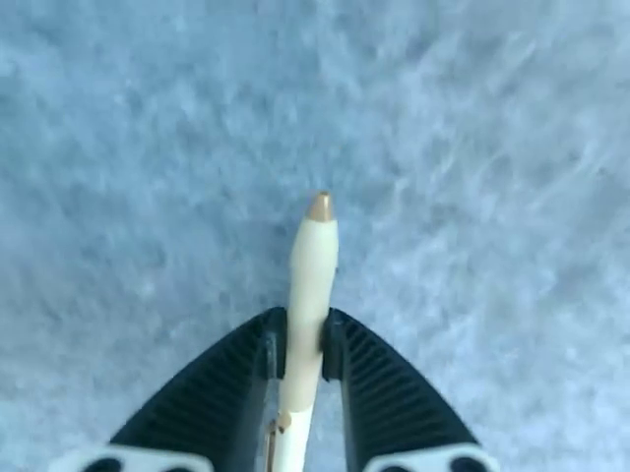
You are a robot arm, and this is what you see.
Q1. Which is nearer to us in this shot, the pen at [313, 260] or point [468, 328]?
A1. pen at [313, 260]

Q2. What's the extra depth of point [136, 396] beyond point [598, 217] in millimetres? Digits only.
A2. 36

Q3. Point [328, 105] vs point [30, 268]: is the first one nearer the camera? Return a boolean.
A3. true

